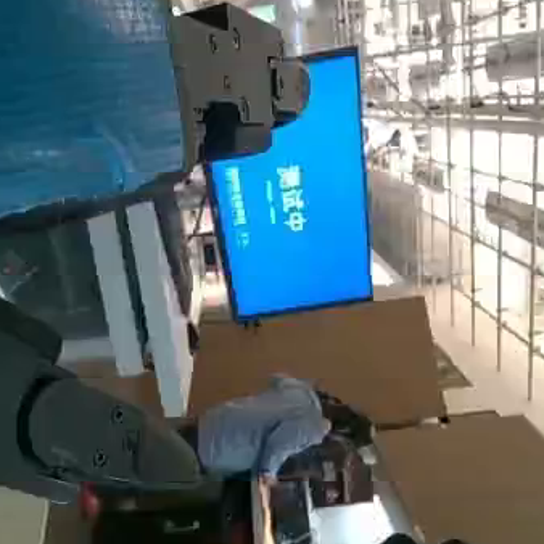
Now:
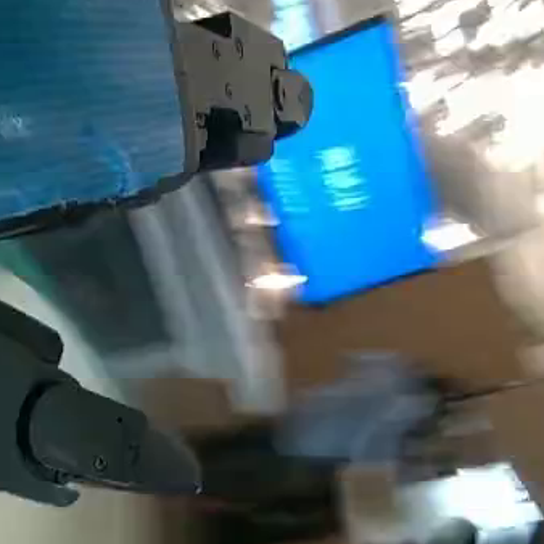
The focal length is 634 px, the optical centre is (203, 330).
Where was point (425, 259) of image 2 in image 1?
[367, 289]
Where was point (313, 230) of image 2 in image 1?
[262, 246]
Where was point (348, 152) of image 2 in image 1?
[299, 174]
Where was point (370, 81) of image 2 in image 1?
[337, 108]
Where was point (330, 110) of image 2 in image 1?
[295, 130]
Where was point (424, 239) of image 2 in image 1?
[370, 268]
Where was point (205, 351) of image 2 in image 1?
[141, 351]
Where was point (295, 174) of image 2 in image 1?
[252, 188]
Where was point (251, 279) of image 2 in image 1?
[195, 286]
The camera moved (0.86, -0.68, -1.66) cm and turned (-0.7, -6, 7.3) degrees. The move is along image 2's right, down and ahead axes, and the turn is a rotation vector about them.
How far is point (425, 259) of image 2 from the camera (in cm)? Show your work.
In image 1: (367, 289)
Lens distortion: small
Corrected for the turn = (367, 289) rotated by (0.7, 6, -7.3) degrees = (433, 254)
Shift in x = 433 - 425 = 8 px, too small to triangulate
Depth ~ 152.3 cm
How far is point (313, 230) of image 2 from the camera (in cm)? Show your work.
In image 1: (262, 246)
Lens distortion: small
Corrected for the turn = (262, 246) rotated by (0.7, 6, -7.3) degrees = (318, 226)
Shift in x = 318 - 313 = 5 px, too small to triangulate
Depth ~ 151.5 cm
